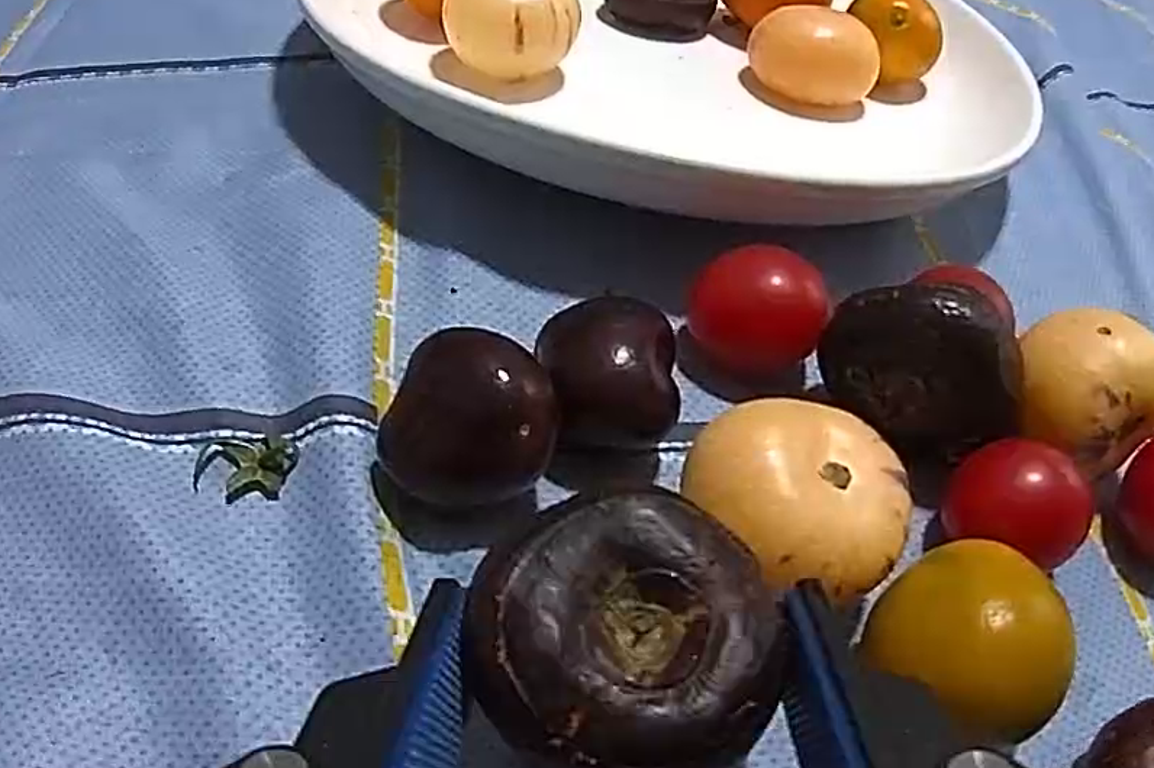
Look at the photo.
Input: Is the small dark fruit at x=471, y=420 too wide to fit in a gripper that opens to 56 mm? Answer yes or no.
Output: no
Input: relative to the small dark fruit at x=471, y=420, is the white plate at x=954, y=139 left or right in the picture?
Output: right
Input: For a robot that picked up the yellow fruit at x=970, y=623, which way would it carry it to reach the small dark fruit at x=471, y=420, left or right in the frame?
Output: left
